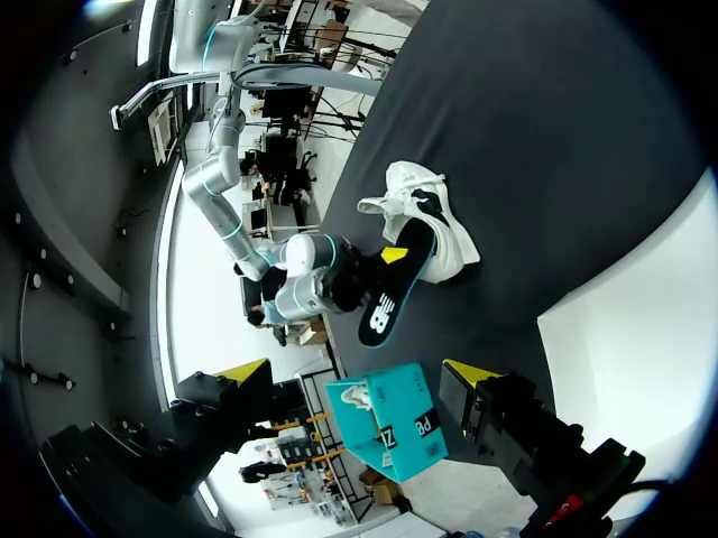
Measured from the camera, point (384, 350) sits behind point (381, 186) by 9.7 centimetres.
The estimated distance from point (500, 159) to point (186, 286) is 390.6 centimetres.
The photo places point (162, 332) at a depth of 225.7 centimetres.
